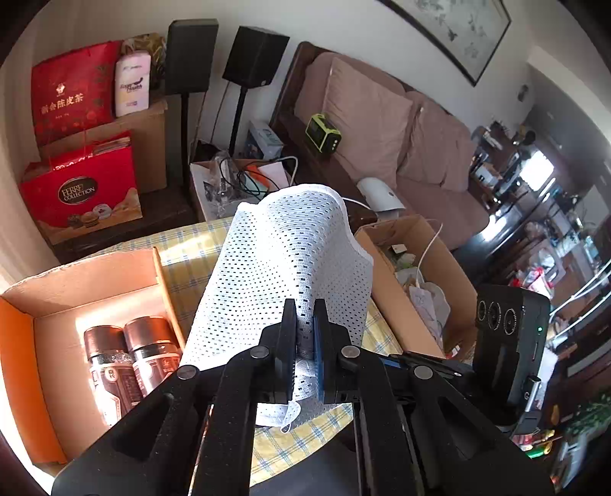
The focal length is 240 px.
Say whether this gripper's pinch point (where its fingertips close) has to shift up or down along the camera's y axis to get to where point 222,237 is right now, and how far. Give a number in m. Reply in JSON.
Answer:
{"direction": "up", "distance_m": 0.048}

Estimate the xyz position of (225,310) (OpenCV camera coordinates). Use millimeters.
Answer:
(-46, 38, 130)

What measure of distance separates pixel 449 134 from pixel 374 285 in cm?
150.3

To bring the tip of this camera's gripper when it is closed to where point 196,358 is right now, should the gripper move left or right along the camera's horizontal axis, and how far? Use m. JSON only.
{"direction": "left", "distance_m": 0.063}

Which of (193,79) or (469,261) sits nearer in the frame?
(193,79)

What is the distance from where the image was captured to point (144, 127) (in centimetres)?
43.6

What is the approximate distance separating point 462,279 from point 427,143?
1.084m

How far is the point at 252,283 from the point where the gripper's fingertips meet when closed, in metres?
0.033

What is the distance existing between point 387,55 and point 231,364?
4.671ft

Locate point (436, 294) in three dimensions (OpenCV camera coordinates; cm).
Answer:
(33.9, 12.5, 52.5)

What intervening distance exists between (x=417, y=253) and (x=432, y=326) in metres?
0.231

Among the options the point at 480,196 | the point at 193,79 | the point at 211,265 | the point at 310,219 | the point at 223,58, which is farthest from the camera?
the point at 480,196

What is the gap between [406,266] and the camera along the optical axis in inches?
22.54

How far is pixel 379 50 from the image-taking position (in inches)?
33.67

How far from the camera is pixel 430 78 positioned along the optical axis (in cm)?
112.3

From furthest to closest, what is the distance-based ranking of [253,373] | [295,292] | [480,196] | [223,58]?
1. [480,196]
2. [223,58]
3. [295,292]
4. [253,373]

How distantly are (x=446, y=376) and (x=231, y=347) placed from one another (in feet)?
0.535

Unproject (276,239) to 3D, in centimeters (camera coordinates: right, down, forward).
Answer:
(-1.7, -0.4, 14.8)

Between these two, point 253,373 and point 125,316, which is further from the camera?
point 125,316

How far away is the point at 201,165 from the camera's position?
656 mm

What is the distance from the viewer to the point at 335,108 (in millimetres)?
801

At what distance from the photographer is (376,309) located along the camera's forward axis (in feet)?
1.384

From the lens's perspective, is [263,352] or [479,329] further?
[479,329]

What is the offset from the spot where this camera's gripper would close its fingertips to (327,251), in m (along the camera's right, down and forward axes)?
(0.015, -0.031, 0.014)

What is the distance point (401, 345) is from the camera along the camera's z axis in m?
0.401

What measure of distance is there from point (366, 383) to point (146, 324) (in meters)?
0.253

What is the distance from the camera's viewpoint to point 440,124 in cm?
119.7
